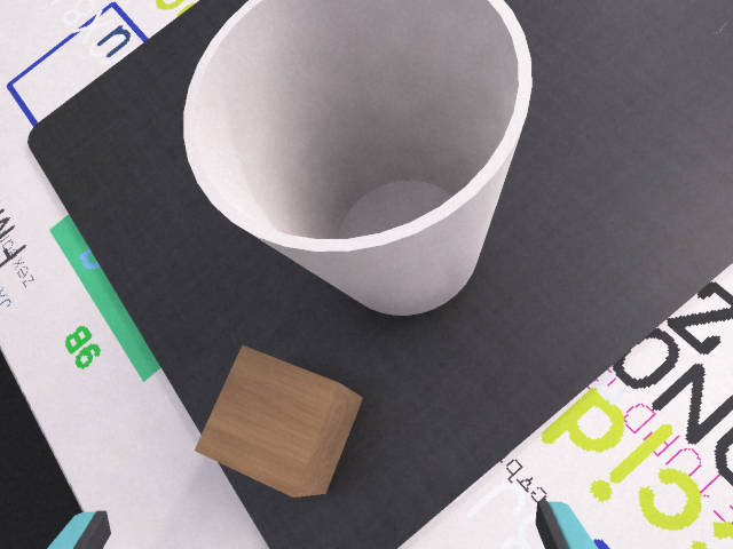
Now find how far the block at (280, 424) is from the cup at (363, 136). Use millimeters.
111
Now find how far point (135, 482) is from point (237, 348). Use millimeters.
67
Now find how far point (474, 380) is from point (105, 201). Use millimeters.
197
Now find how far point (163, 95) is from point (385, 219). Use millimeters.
145
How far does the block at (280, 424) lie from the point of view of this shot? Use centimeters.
18.3
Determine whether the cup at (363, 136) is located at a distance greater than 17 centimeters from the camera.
Yes
